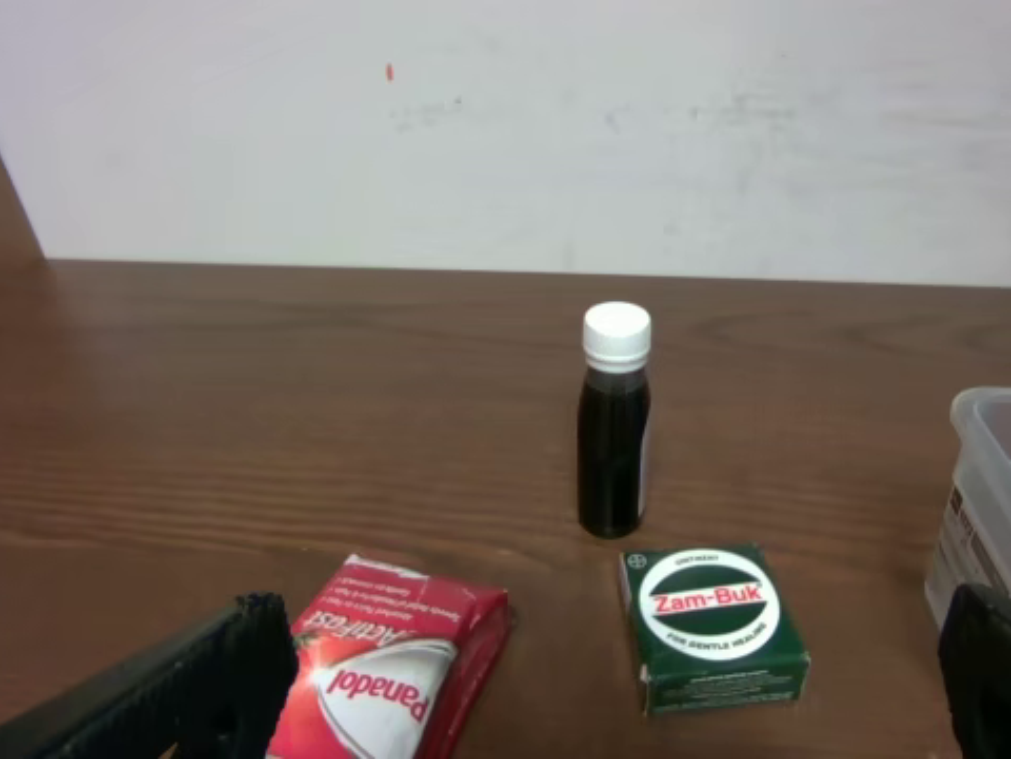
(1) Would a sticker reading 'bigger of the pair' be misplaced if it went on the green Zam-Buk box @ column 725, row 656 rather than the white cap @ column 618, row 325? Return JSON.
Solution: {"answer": "no"}
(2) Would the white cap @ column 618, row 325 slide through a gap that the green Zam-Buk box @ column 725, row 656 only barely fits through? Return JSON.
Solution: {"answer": "yes"}
